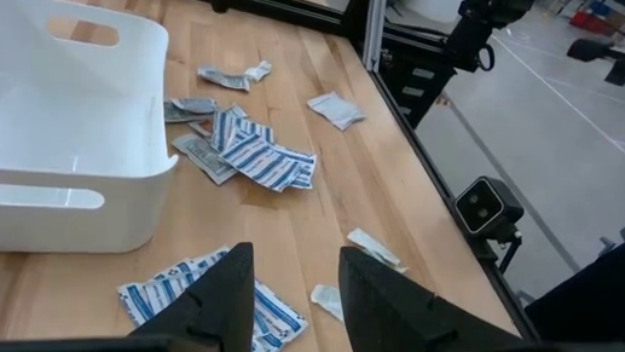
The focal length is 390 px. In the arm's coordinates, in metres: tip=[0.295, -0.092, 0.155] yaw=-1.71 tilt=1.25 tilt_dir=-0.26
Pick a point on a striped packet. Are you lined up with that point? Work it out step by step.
Striped packet: at (270, 322)
Going straight down, the gripper lands: below the image
Gap right in the image ≈ 0.039 m
Gap up in the image ≈ 0.072 m
Image right, in the arm's axes = (cos(yaw), sin(yaw)) = (cos(-1.71), sin(-1.71)) = (-0.139, -0.990)
Image up, in the arm's axes = (-sin(yaw), cos(yaw)) = (0.990, -0.139)
Move = gap right * image right + gap up * image up = 0.039 * (-0.139, -0.990) + 0.072 * (0.990, -0.139) = (0.066, -0.049) m
Target = tip + move = (0.295, -0.092) + (0.066, -0.049) = (0.361, -0.141) m
Distance to move = sqrt(0.066^2 + (-0.049)^2) = 0.082 m
Lined up (within 0.02 m)? 0.082 >= 0.02, so no
